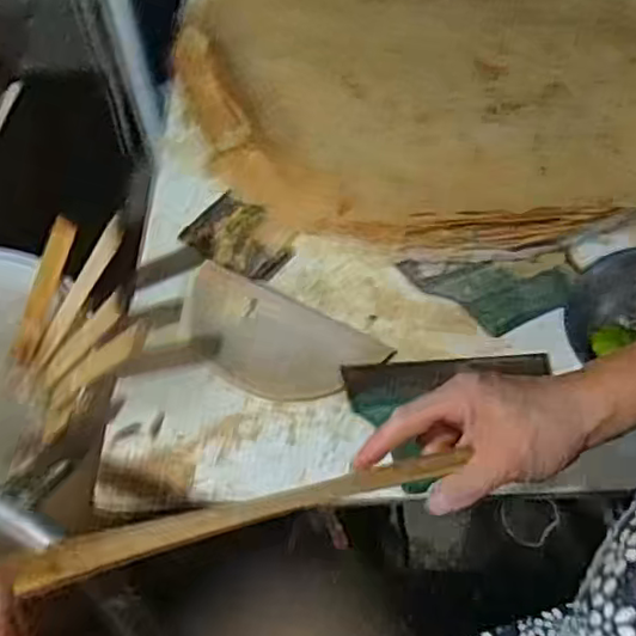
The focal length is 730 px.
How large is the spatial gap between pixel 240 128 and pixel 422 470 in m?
0.477

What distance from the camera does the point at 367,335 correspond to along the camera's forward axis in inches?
28.31

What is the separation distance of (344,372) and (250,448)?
0.109 metres

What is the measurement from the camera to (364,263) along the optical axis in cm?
77.3

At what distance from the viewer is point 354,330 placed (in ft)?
2.366

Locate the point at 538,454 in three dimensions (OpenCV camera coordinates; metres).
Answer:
(0.130, 0.079, 0.434)

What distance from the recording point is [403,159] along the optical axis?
2.597 feet

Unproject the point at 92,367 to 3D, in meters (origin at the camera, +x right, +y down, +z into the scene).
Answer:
(-0.196, 0.041, 0.666)

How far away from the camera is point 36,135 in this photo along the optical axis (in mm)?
1239

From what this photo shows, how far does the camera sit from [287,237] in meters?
0.781

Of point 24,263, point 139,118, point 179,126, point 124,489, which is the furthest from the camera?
point 139,118

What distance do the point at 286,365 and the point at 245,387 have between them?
42 millimetres

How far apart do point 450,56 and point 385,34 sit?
92mm

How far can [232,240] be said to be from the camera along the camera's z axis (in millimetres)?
784

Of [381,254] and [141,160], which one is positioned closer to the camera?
[381,254]

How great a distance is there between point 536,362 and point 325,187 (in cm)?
27.9

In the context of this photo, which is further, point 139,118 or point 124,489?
point 139,118

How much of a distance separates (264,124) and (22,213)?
0.673 metres

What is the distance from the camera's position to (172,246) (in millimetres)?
801

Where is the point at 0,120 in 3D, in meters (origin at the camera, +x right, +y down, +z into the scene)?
(-0.521, -0.328, 1.208)

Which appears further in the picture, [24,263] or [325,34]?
[325,34]

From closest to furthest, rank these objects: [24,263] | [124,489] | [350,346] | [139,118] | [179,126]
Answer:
1. [124,489]
2. [350,346]
3. [24,263]
4. [179,126]
5. [139,118]

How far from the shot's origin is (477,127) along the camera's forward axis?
0.820 m
